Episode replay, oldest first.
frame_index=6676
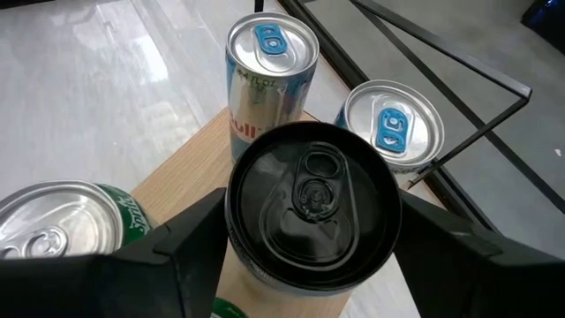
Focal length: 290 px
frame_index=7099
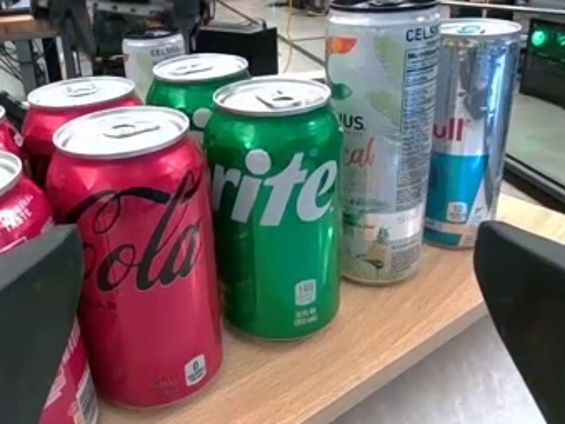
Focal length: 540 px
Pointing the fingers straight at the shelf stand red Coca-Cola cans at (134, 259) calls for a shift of 0.048 m left and 0.052 m down.
